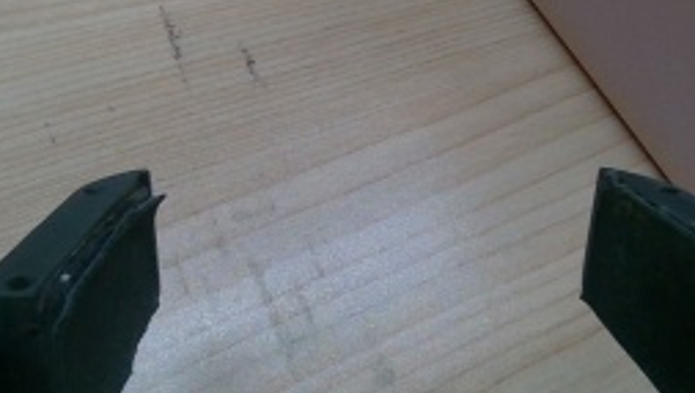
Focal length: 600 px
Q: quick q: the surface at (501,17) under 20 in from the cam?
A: yes
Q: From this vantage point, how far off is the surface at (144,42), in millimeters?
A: 185
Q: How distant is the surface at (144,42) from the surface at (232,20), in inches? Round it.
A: 1
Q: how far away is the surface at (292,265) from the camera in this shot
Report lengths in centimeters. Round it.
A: 16
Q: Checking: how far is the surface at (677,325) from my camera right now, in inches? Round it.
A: 3
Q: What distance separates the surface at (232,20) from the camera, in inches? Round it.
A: 8
